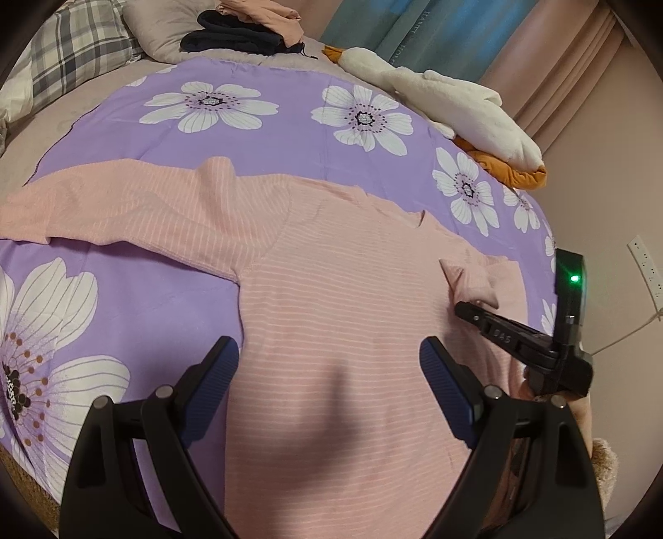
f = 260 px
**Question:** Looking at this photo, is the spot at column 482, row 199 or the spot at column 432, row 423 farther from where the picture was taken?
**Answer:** Farther: the spot at column 482, row 199

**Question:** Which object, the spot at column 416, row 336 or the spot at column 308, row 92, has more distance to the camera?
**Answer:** Probably the spot at column 308, row 92.

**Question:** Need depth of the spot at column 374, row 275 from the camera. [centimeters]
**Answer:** Roughly 25.9 centimeters from the viewpoint.

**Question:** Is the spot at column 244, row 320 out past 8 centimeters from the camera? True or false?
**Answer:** True.

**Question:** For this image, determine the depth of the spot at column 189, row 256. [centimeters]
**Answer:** 16.9 centimeters or so.

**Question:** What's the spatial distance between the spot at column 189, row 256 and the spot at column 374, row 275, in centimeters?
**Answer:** The distance is about 17.6 centimeters.

